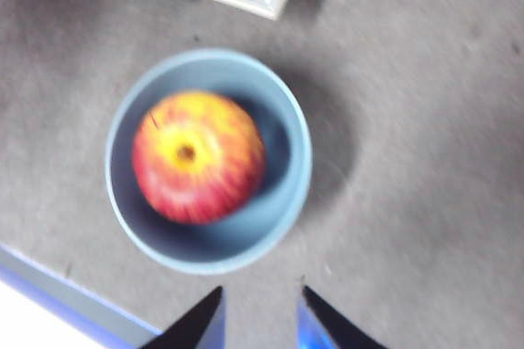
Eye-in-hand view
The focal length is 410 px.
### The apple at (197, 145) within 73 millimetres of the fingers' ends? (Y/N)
N.

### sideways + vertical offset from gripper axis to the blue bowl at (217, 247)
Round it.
3 centimetres to the left and 4 centimetres down.

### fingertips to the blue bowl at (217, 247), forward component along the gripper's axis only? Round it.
11 centimetres.

